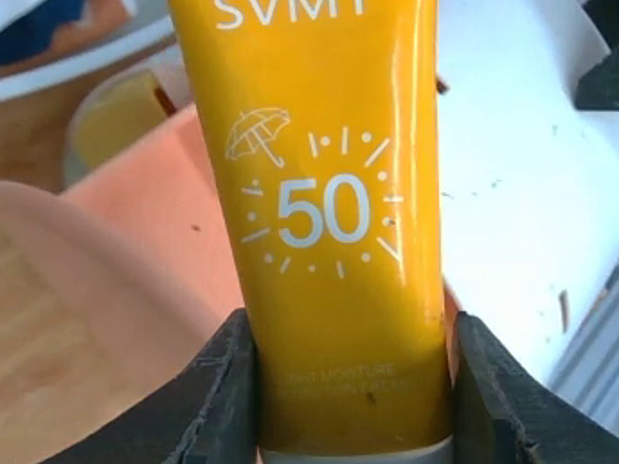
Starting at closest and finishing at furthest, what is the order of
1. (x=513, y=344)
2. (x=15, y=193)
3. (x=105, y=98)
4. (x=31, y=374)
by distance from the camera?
(x=15, y=193)
(x=513, y=344)
(x=105, y=98)
(x=31, y=374)

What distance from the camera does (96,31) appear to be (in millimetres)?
432

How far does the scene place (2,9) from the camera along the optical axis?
15.02 inches

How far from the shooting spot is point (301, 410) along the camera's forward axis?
4.88 inches

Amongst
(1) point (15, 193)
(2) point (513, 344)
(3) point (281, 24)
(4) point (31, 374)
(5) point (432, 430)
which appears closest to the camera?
(3) point (281, 24)

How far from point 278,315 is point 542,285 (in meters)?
0.20

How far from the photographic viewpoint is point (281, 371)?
0.401 ft

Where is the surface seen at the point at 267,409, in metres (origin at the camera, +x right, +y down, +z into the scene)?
(-0.006, 0.028, 0.125)

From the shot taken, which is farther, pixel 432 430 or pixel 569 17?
pixel 569 17

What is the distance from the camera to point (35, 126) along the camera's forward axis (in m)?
0.45

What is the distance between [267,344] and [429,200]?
33mm

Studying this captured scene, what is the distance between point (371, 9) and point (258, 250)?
0.04m

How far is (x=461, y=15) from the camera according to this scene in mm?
312

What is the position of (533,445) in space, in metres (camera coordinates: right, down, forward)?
(0.024, 0.023, 0.082)

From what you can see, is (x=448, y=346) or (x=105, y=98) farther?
(x=105, y=98)

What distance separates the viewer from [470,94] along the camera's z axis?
29.2 cm

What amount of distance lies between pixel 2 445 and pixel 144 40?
0.734ft

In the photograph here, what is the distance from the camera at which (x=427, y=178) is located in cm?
11.4

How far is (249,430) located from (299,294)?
0.02 meters

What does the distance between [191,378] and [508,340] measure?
7.84 inches

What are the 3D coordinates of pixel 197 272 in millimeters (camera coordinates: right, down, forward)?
(-39, 14, 278)

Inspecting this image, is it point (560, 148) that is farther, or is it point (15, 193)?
point (560, 148)

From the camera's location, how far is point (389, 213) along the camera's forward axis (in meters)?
0.11
